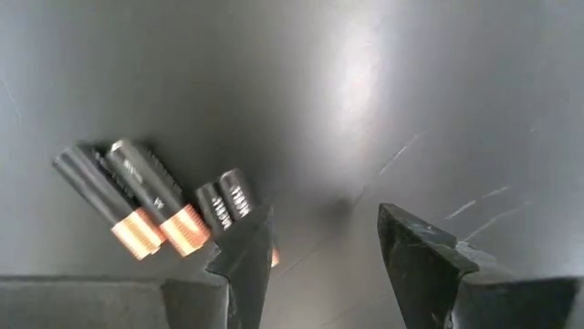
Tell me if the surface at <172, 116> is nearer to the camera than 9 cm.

No

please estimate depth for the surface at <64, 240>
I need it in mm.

The depth is 126 mm.

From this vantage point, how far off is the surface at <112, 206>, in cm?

About 11.2 cm.

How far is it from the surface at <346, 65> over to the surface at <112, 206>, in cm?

Straight line: 11.0 cm.

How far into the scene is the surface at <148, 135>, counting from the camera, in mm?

Its depth is about 124 mm.

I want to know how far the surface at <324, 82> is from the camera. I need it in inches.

The camera is 5.1 in from the surface at <324, 82>.

